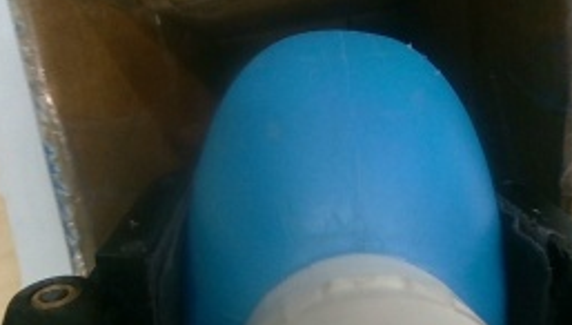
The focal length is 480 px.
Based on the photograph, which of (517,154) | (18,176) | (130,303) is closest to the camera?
(130,303)

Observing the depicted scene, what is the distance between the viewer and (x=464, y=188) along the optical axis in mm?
82

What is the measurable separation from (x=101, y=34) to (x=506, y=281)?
10.3cm

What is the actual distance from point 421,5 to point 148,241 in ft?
0.49

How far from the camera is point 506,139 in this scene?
9.8 cm

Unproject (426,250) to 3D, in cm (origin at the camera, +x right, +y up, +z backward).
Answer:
(2.2, -1.4, -7.4)

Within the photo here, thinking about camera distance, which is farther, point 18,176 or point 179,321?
point 18,176

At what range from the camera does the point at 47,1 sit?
97 millimetres

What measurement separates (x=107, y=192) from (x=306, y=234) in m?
0.04

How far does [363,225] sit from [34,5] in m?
0.07

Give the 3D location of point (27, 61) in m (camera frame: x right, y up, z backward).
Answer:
(-0.049, 0.019, -0.091)

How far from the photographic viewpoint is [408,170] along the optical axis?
0.08 meters

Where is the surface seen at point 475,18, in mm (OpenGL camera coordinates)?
(49, 37, -126)

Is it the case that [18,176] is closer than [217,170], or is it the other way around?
[217,170]

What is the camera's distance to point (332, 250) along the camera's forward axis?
0.07m

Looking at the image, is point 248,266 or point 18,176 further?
point 18,176

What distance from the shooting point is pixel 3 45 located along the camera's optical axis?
260 millimetres

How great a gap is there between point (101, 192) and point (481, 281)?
0.07 m

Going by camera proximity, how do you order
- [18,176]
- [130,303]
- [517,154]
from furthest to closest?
[18,176] > [517,154] > [130,303]

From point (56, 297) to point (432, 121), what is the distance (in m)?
0.07

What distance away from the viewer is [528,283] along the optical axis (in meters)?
0.08

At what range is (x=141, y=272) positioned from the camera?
0.07 metres

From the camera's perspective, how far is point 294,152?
0.08 m
